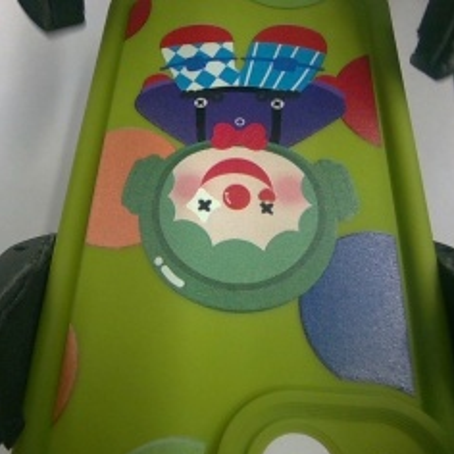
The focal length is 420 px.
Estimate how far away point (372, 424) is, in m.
0.065
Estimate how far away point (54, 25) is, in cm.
10.4
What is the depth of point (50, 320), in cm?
7.5
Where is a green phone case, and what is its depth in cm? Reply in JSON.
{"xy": [233, 376], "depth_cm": 7.0}
